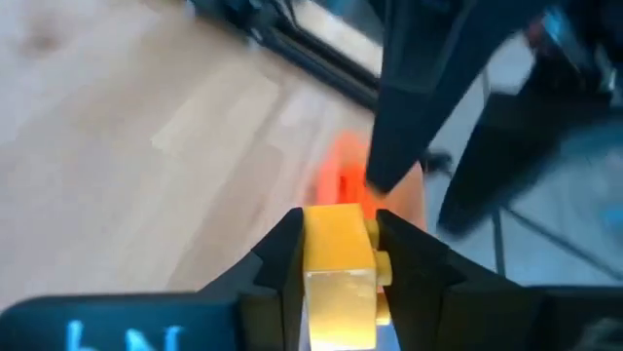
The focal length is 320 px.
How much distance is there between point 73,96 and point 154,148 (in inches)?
4.01

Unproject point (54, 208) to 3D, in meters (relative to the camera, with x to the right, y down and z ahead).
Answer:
(-0.235, 0.031, 0.287)

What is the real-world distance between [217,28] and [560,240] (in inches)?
96.18

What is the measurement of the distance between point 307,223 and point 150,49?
16.68 inches

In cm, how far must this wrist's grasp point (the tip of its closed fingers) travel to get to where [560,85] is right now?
10.7

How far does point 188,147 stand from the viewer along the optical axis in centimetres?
37.1

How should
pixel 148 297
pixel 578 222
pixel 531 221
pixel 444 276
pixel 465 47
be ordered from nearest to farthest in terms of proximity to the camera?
pixel 148 297
pixel 444 276
pixel 465 47
pixel 531 221
pixel 578 222

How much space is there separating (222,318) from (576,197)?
3115mm

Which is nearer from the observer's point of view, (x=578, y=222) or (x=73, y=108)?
(x=73, y=108)

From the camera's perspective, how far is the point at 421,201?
410 mm

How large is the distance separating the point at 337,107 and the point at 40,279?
41.8cm

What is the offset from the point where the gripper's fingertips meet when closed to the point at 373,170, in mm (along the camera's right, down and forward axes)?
(11, -20, 2)

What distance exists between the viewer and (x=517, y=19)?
93 millimetres

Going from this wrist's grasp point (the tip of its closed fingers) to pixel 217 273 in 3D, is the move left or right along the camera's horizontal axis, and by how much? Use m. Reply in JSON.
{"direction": "left", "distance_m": 0.105}

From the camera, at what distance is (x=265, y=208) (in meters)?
0.377

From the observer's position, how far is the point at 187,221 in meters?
0.332

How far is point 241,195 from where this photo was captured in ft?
1.220

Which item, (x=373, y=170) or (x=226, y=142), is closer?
(x=373, y=170)

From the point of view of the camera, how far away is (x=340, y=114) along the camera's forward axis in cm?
50.9

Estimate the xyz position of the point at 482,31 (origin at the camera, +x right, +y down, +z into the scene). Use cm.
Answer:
(5.0, -4.2, 9.1)

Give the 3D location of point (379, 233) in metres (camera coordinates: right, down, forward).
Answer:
(0.021, 0.018, 0.098)

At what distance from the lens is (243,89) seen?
44.9cm

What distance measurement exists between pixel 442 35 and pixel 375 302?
8.1cm

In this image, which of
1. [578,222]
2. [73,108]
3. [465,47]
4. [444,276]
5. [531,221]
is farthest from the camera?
[578,222]

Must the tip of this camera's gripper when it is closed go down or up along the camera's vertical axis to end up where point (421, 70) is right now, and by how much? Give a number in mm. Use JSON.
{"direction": "up", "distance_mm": 52}

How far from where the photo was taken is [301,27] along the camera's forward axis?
0.534 m

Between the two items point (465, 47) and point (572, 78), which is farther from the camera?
point (572, 78)
